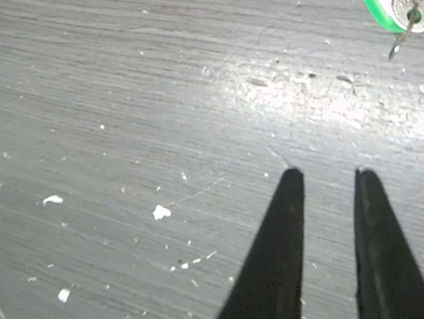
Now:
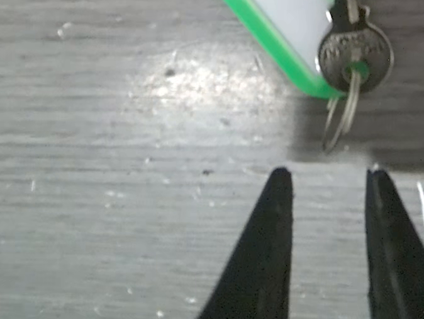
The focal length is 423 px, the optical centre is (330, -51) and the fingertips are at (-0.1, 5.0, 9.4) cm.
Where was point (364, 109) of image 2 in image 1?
[416, 44]
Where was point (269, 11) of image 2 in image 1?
out of view
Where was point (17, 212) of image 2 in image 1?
[191, 86]
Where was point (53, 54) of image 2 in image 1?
out of view
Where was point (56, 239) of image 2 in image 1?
[210, 109]
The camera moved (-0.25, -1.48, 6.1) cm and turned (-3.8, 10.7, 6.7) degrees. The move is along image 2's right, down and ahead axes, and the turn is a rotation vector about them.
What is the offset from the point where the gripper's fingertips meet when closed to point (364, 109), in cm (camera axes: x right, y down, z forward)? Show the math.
Match in image 1: (416, 44)
Lens distortion: small
With the camera's turn undone = (416, 44) rotated by (3.8, -10.7, -6.7) degrees = (344, 7)
Parallax in y = 7 − 109 = -102 px
Pixels from centre = 7 − (-51) = 58 px
Depth = (focal length × move down − pixels from centre × move ahead) ÷ parallax = (423 × (-1.48) − 58 × 6.1) ÷ (-102) = (-626.04 − 353.8) ÷ (-102) = -979.84 ÷ (-102) = 9.6 cm
Right of the camera ≈ 0.8 cm
Down from the camera ≈ 3.4 cm
Offset = (right, down, depth) − fingertips = (0.8, 3.4, 9.6) − (-0.1, 5.0, 9.4) = (0.9, -1.6, 0.2) cm
Between the fingers? maybe
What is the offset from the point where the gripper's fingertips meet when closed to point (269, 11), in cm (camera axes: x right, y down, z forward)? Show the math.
Match in image 1: out of view, so can't triangulate
Depth ≈ 9.4 cm
Right of the camera = (x − centre x) × depth ÷ focal length = (269 − 330) × 9.4 ÷ 423 = -1.4 cm
Down from the camera = (y − centre y) × depth ÷ focal length = (11 − (-51)) × 9.4 ÷ 423 = 1.4 cm
Offset = (right, down, depth) − fingertips = (-1.4, 1.4, 9.4) − (-0.1, 5.0, 9.4) = (-1.3, -3.6, 0.0) cm
Between the fingers? no
